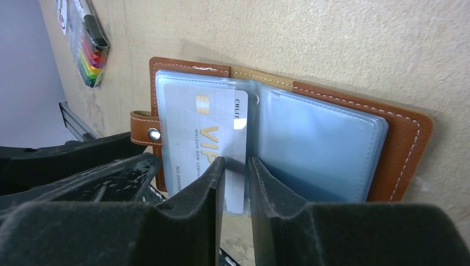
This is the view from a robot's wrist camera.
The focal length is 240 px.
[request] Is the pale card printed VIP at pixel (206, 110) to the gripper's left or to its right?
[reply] left
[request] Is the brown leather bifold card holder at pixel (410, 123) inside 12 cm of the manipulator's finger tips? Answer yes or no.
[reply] yes
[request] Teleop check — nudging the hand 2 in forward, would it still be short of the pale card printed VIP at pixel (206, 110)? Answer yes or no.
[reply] no
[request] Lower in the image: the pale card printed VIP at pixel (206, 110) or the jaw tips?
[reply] the jaw tips
